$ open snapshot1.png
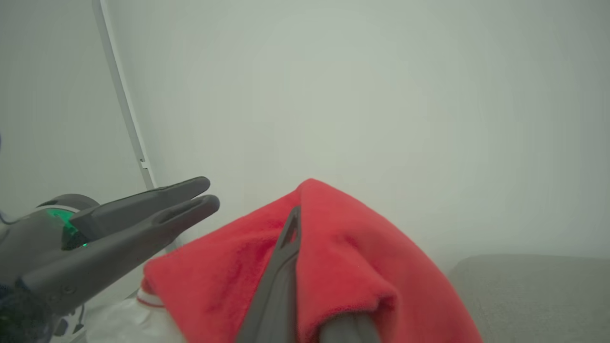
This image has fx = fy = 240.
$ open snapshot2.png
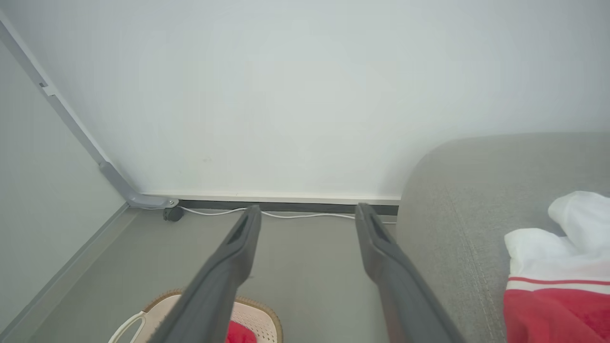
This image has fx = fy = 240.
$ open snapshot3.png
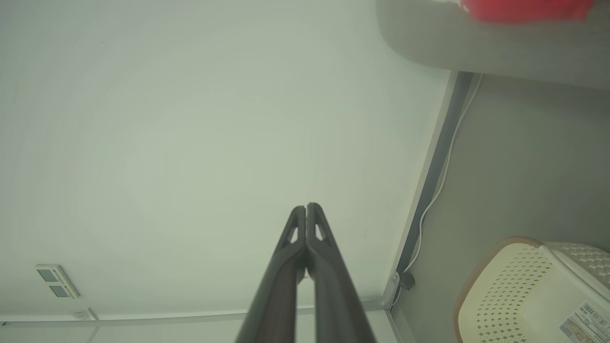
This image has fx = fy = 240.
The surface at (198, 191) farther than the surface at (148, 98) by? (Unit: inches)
5.6 in
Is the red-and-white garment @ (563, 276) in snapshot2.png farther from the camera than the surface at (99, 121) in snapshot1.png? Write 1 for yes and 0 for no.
0
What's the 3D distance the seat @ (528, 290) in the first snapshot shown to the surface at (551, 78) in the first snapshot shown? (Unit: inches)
15.5 in
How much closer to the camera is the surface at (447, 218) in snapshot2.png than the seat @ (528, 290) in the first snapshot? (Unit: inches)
1.9 in
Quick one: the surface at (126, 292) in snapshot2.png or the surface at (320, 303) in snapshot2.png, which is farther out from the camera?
the surface at (126, 292) in snapshot2.png
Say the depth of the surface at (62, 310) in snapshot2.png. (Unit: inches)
25.8 in
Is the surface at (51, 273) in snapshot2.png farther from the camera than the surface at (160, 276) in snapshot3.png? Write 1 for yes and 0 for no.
0
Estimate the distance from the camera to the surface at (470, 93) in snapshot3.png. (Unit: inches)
24.6 in
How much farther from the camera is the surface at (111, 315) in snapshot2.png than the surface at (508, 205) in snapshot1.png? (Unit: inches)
3.8 in
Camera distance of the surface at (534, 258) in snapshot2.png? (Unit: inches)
7.9 in
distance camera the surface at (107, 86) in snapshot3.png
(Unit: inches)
21.3 in
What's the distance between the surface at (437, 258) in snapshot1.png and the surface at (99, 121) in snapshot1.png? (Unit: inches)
42.5 in
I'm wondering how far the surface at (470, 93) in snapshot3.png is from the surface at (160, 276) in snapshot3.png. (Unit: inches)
46.1 in
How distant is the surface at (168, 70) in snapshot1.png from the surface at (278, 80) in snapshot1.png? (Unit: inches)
14.8 in
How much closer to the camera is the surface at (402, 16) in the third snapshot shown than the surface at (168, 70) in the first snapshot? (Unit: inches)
16.2 in
